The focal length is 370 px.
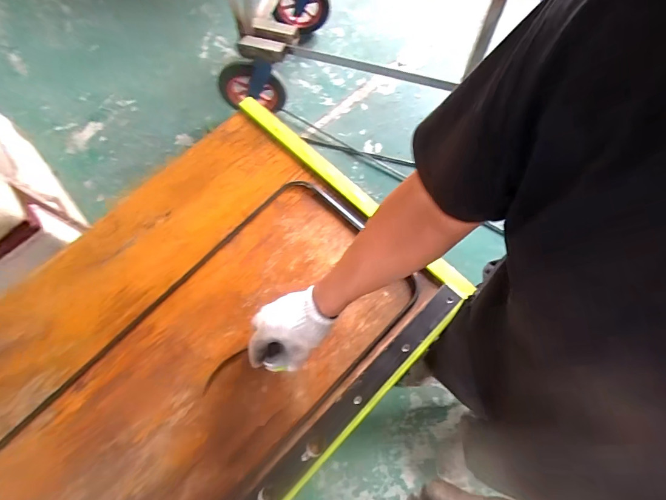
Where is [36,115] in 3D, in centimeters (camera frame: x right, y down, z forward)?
(-141.1, -64.0, 174.1)

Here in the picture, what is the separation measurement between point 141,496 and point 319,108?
1682 millimetres

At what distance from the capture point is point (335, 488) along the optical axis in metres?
1.254

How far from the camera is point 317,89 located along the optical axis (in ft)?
6.148

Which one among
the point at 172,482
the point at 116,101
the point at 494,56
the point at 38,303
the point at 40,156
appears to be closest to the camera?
the point at 494,56

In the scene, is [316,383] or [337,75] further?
[337,75]

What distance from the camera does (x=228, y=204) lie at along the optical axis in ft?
2.470

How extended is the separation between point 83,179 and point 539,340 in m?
1.905

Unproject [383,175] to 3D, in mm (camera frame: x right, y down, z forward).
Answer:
(231, -338, 1665)

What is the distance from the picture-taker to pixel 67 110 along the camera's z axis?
1.781m

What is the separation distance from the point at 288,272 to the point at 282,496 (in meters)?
0.368

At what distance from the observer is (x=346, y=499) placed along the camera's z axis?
48.97 inches

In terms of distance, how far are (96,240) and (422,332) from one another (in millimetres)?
653

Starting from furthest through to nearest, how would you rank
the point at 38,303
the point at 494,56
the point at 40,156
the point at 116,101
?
the point at 116,101
the point at 40,156
the point at 38,303
the point at 494,56

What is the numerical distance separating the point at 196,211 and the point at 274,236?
169 millimetres

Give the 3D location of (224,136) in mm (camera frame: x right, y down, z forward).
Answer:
(-236, -246, 792)

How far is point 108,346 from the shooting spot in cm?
66.7

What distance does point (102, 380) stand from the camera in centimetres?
64.9

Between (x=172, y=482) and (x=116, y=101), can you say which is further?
(x=116, y=101)

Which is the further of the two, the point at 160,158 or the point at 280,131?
the point at 160,158

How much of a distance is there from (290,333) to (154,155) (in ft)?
5.014

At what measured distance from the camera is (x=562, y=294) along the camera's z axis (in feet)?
0.732

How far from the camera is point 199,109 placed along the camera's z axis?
182.9 centimetres
